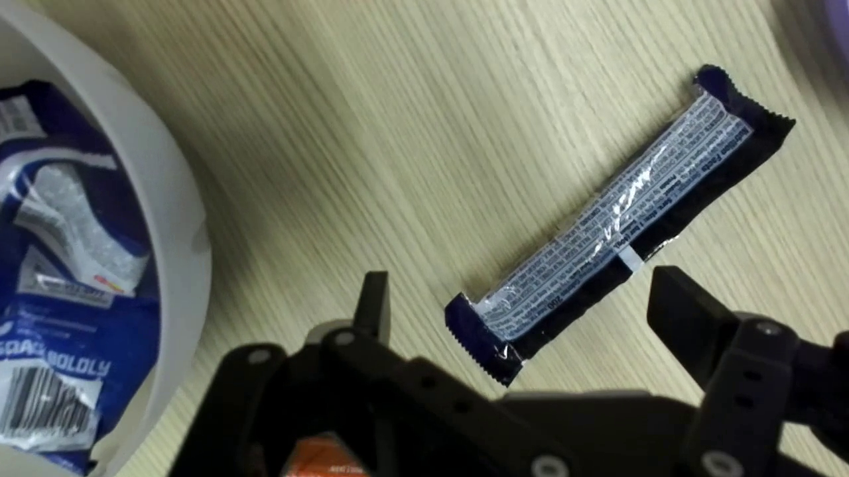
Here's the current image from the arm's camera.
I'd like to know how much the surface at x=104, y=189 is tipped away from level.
Approx. 67°.
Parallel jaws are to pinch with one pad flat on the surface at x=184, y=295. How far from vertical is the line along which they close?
Approx. 76°.
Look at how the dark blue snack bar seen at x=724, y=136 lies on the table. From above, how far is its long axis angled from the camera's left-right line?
Approx. 46°.
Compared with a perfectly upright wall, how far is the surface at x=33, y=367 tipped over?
Approx. 79°.
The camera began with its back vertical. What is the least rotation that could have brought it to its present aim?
Approx. 77°.
